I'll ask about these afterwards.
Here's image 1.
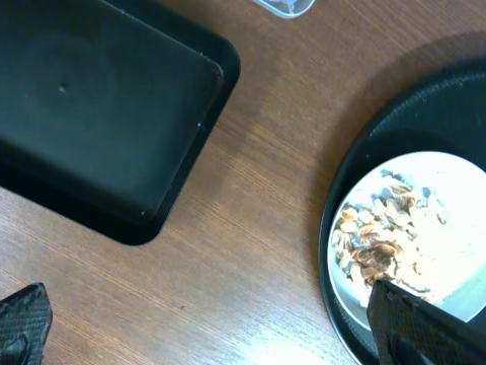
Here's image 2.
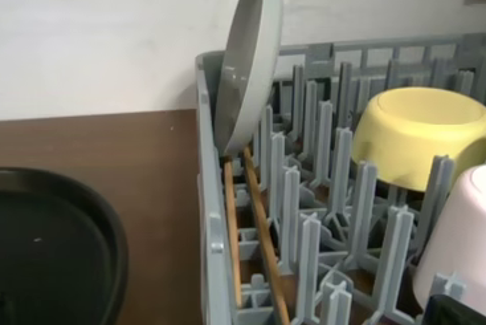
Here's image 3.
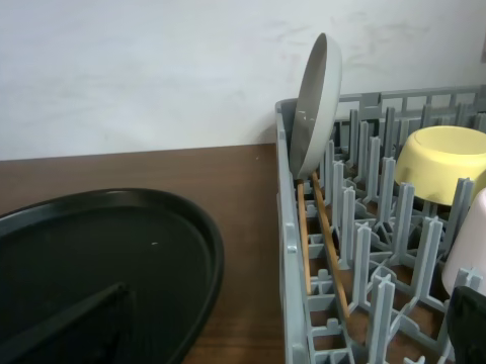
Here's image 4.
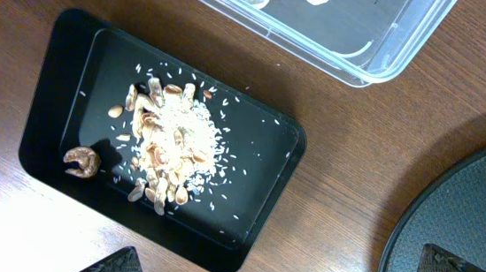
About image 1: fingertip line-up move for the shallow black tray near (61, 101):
left: 14 centimeters, then up: 1 centimeter
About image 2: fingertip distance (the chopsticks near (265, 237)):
25 centimeters
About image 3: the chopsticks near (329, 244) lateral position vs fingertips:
right: 4 centimeters
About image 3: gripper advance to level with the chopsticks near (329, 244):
20 centimeters
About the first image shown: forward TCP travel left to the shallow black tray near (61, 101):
23 centimeters
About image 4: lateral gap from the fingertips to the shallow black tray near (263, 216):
left: 2 centimeters
